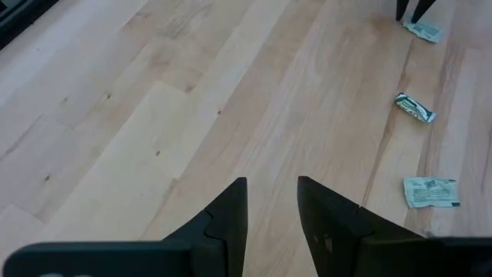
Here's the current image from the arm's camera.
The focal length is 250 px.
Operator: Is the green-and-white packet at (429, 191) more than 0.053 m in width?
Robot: no
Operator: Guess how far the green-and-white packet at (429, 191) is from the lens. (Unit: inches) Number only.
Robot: 10.7
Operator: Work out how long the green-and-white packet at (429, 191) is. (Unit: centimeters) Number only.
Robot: 6.0
